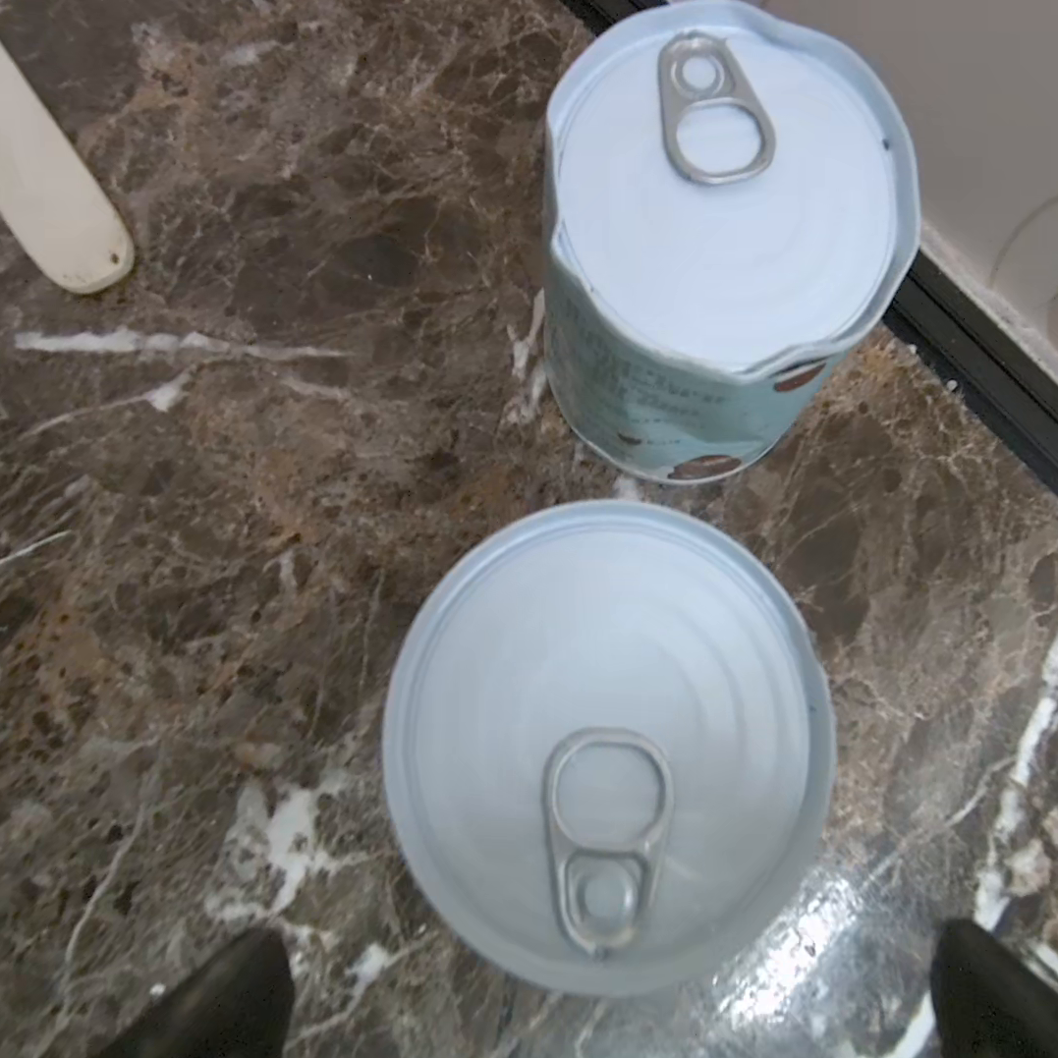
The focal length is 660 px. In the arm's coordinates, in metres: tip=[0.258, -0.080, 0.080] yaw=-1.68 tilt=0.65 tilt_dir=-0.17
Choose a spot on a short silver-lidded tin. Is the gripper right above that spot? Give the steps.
Short silver-lidded tin: at (608, 750)
Spot straight below the gripper: (599, 931)
Offset right in the image ≈ 0.002 m
Offset up in the image ≈ 0.027 m
Image right, in the arm's axes = (cos(yaw), sin(yaw)) = (cos(-1.68), sin(-1.68)) = (-0.109, -0.994)
Image up, in the arm's axes = (-sin(yaw), cos(yaw)) = (0.994, -0.109)
Move = offset right × image right + offset up × image up = 0.002 × (-0.109, -0.994) + 0.027 × (0.994, -0.109) = (0.027, -0.005) m
New position = tip + move = (0.258, -0.080) + (0.027, -0.005) = (0.285, -0.085) m
Length of the move = √(0.027² + (-0.005)²) = 0.027 m
Lined up (within 0.02 m)? 0.027 ≥ 0.02, so no
